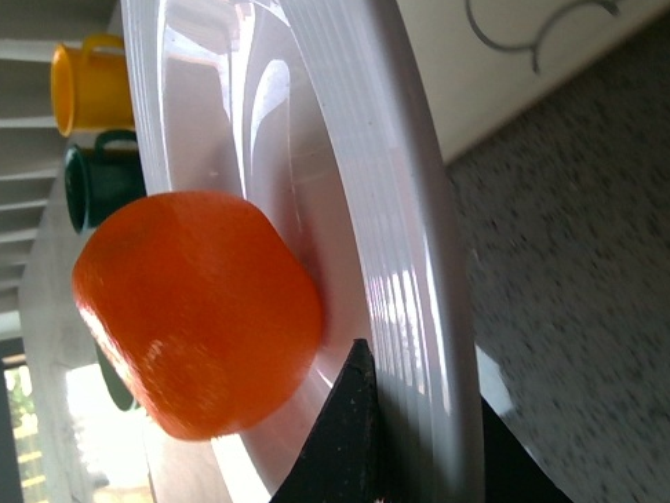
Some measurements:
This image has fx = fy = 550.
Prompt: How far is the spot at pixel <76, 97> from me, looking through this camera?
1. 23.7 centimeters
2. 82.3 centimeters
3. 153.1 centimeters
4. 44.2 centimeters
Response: 4. 44.2 centimeters

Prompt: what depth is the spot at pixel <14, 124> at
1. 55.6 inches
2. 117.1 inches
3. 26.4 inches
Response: 3. 26.4 inches

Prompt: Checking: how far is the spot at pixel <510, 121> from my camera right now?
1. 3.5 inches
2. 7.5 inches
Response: 2. 7.5 inches

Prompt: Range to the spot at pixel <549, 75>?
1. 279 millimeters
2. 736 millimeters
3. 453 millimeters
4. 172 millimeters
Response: 4. 172 millimeters

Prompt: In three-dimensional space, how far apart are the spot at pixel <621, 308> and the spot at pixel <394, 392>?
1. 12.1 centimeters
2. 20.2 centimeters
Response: 1. 12.1 centimeters

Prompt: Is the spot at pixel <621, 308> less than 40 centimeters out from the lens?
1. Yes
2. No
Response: 1. Yes

